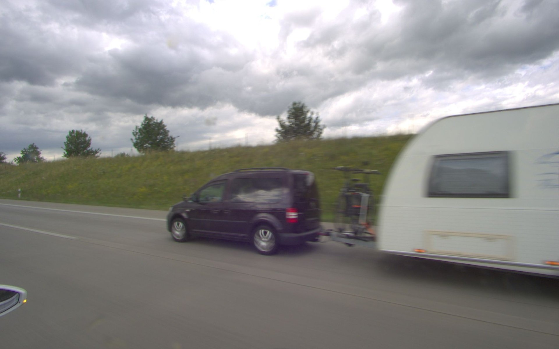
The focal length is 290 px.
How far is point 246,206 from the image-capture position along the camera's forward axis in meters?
6.30

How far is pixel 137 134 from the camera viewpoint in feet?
146

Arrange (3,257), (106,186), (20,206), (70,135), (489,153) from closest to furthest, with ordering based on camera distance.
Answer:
(489,153) < (3,257) < (20,206) < (106,186) < (70,135)

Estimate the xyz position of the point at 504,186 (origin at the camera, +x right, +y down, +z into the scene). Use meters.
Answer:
(3.18, 0.09, 4.05)

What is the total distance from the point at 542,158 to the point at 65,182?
43.5m

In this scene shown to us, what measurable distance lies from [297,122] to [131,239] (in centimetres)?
2674

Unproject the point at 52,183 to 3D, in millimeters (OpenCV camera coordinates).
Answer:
(-29035, 468, 36471)

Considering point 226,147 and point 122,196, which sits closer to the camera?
point 122,196

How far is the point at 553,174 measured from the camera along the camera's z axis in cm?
361

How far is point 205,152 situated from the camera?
32.0 metres

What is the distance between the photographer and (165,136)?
45.3 metres

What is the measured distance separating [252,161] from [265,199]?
18.8m

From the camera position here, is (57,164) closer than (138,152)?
No

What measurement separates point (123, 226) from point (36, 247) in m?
3.29

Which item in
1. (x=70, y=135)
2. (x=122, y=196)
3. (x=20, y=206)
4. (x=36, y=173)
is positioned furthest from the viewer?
(x=70, y=135)

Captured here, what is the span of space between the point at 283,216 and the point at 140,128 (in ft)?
146

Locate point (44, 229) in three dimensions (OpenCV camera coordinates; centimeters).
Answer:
(-760, 156, 922)

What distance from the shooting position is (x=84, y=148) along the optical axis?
58.4 m

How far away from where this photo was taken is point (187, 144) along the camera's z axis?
34303 mm

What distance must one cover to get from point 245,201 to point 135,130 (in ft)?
144

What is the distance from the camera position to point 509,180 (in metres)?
3.84

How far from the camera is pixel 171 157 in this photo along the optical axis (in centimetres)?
3274

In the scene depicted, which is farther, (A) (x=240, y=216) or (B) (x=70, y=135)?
(B) (x=70, y=135)
